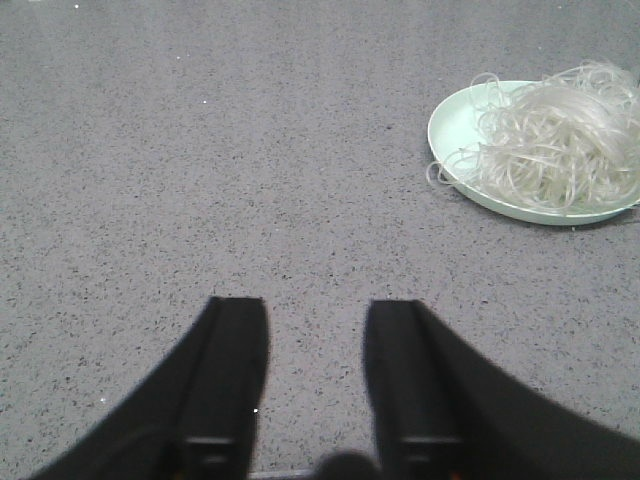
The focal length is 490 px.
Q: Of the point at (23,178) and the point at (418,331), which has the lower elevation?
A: The point at (23,178).
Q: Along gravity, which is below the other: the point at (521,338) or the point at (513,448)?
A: The point at (521,338).
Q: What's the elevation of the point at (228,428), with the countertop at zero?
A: 20.3cm.
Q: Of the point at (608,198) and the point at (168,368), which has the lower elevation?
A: The point at (608,198).
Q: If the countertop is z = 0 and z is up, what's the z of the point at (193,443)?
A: 20.3cm.
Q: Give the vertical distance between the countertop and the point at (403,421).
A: 19.8cm.
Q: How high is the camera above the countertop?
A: 27.7cm.
